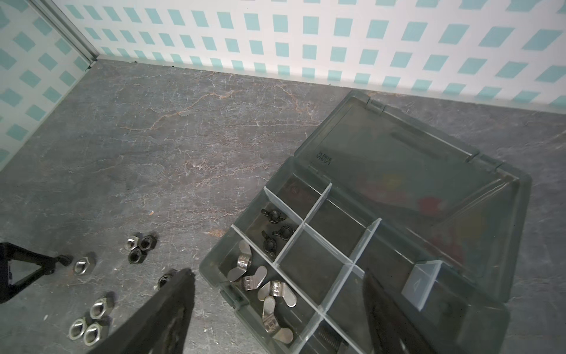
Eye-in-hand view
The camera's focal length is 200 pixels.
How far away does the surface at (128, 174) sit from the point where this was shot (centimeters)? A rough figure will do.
39 centimeters.
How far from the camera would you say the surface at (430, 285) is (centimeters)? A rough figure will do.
21 centimeters.
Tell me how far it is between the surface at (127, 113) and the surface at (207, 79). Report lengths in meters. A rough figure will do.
0.20 meters.
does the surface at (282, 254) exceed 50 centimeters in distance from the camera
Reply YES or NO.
NO.
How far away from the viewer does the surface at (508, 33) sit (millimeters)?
310 millimeters.
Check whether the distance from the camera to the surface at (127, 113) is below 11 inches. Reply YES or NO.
NO.
